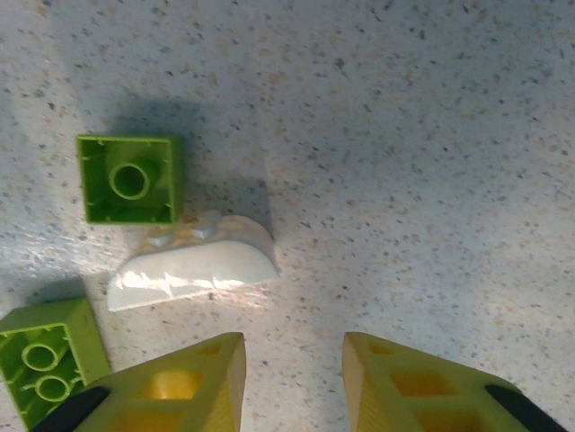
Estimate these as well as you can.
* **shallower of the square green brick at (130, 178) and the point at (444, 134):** The square green brick at (130, 178)
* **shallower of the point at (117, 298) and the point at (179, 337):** The point at (117, 298)
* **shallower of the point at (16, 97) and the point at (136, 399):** The point at (136, 399)
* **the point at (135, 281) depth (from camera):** 12 cm
